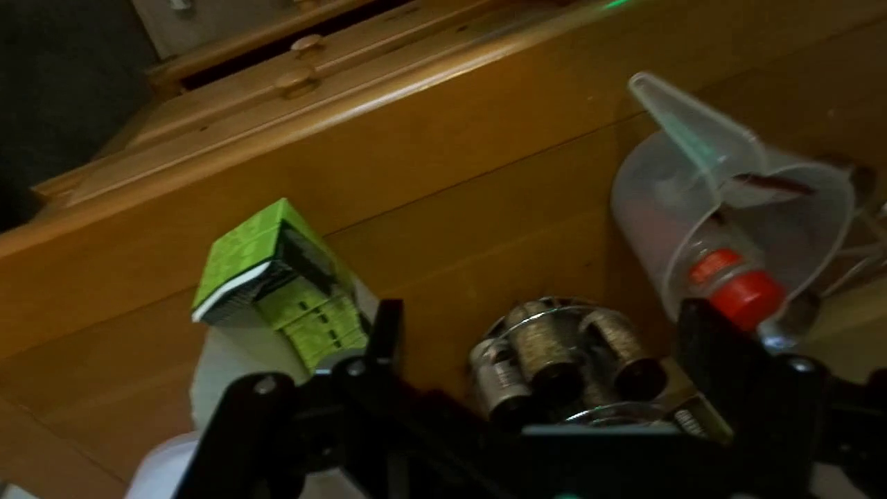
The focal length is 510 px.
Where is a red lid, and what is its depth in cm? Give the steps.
Position in the image: (750, 299)
Opposite edges: (731, 279), (768, 317)
Span in pixels = sqrt((768 - 731)^2 + (317 - 279)^2) = 53 px
Actual span: about 3.4 cm
Depth = focal length * actual span / span in pixels = 510 * 3.4 / 53 = 32.7 cm
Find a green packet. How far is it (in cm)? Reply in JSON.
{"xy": [275, 272], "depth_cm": 32.8}
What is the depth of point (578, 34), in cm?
36.0
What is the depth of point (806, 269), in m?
0.398
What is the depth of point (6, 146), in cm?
118.0
